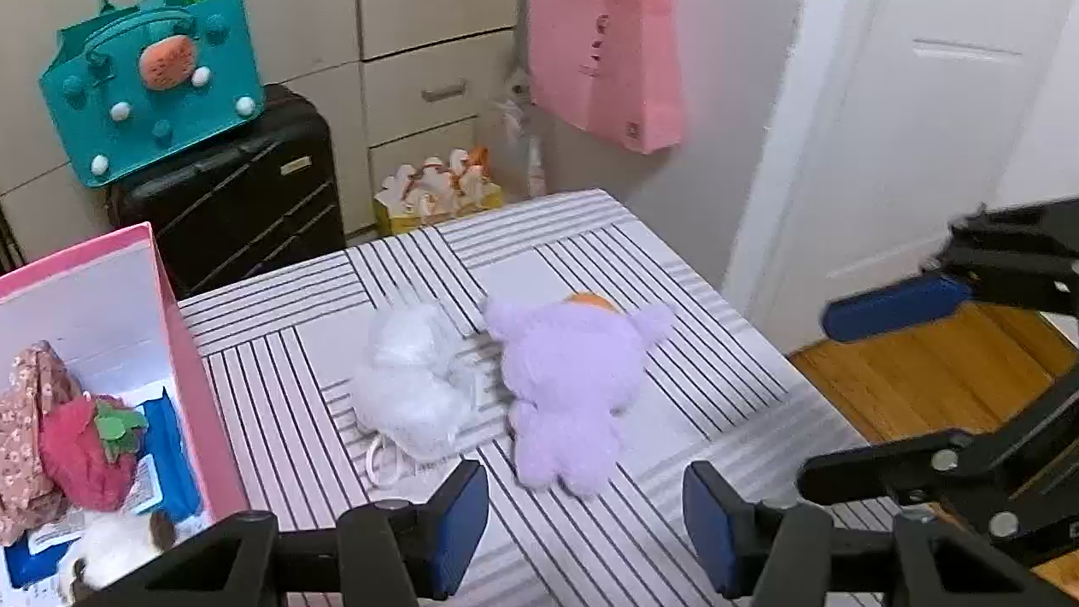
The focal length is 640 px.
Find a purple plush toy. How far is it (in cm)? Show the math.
Pixel: (571, 380)
Edge pixels: (556, 480), (582, 294)
Apparent size = √((582 − 556)² + (480 − 294)²) = 188 px
Physical size ≈ 10.3 cm
Distance = focal length × physical size ÷ apparent size = 640 × 10.3 ÷ 188 = 35.1 cm
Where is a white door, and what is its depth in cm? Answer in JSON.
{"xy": [939, 54], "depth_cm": 90.8}
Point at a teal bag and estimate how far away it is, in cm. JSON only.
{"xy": [153, 72], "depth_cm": 62.5}
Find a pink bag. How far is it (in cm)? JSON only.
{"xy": [606, 54], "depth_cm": 94.2}
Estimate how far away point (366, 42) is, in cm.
104.1
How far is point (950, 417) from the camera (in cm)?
126.1
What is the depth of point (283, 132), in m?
0.83
